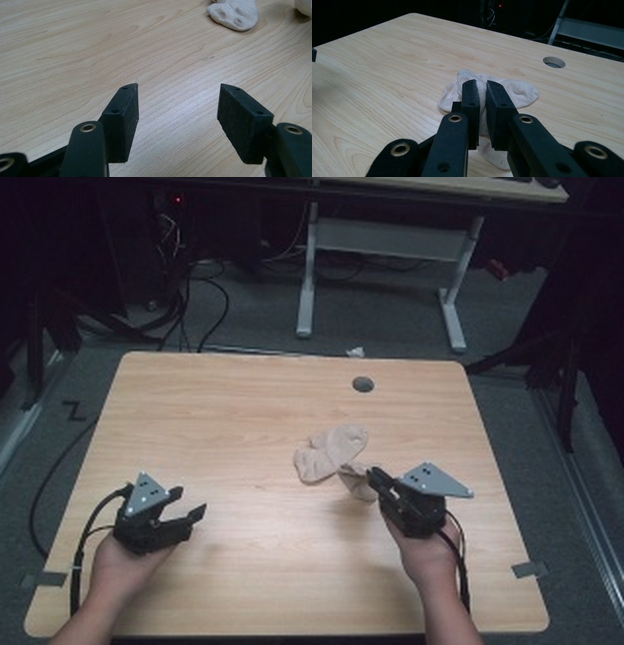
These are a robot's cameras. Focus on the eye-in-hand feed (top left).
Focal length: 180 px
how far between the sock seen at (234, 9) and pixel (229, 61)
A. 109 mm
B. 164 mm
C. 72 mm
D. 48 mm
A
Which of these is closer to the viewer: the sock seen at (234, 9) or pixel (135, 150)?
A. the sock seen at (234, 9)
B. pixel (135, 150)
B
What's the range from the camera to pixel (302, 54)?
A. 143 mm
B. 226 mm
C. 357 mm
B
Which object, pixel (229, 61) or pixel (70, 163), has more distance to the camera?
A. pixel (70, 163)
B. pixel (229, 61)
B
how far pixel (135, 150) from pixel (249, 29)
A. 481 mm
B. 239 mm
B
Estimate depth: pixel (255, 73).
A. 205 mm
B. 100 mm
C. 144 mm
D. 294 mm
A
